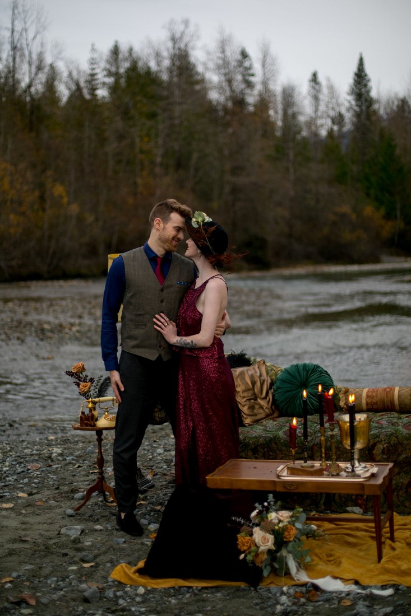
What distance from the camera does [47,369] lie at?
12.9 m

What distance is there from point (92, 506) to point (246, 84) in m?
57.9

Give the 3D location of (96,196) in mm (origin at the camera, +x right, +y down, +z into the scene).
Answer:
(-7404, -7576, 46719)

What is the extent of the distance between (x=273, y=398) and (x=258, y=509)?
6.39ft

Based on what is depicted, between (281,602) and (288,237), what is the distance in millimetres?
56918

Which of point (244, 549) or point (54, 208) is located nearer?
point (244, 549)

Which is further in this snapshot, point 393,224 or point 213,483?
point 393,224

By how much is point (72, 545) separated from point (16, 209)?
3572 cm

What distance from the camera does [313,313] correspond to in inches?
902

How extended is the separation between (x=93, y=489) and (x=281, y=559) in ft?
6.15

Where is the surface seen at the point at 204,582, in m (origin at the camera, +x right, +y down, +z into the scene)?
(-0.01, 1.60, 3.99)

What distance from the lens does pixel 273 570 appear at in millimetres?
4066

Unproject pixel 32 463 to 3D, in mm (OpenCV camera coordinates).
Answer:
(-1699, 1531, 6754)

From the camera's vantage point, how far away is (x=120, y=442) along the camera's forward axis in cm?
476

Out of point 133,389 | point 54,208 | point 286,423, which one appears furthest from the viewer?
point 54,208

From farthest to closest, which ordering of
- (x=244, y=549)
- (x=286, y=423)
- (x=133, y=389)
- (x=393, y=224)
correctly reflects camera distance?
(x=393, y=224) > (x=286, y=423) > (x=133, y=389) > (x=244, y=549)

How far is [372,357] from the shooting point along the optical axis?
46.6 ft

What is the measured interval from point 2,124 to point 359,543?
40763mm

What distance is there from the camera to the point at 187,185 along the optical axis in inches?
2072

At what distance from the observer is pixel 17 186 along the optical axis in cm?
3831

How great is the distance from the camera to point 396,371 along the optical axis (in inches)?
491

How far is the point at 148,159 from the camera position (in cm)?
5338
